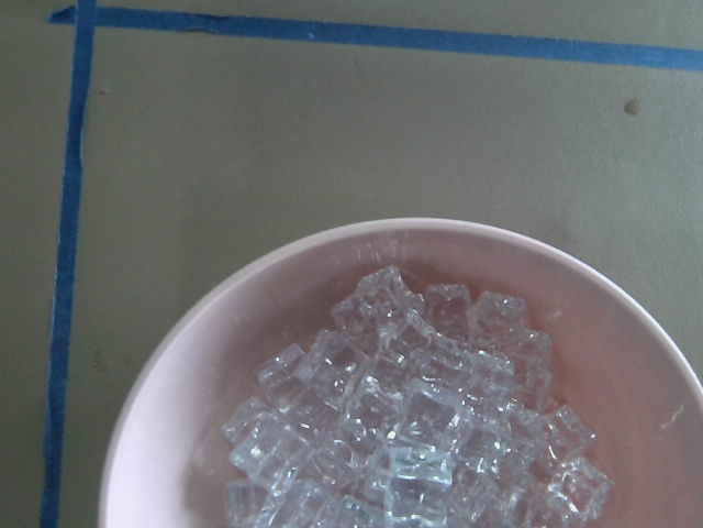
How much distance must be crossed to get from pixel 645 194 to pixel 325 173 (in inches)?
6.35

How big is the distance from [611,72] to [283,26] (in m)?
0.165

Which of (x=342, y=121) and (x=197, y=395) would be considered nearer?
(x=197, y=395)

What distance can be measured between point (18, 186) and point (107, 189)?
47mm

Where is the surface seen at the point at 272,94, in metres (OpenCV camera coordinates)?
(-0.040, -0.085, 0.257)

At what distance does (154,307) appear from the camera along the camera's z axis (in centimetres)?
26.2

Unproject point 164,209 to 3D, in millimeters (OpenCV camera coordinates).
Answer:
(-96, -27, 260)

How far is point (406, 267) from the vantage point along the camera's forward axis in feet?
0.750

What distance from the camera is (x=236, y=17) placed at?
256mm

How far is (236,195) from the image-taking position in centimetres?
25.9

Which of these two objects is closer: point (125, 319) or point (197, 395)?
point (197, 395)

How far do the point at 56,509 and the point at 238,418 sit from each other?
12.9 centimetres

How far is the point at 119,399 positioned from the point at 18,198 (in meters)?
0.116

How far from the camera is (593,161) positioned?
10.04 inches

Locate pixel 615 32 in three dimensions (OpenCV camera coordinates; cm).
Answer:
(13.1, -11.5, 25.2)

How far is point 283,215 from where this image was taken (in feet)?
0.848

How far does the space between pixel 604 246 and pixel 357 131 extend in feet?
0.452

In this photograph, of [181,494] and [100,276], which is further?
[100,276]

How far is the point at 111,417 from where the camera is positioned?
10.46 inches

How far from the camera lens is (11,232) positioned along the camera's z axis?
262mm

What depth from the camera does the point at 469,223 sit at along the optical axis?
0.237 meters
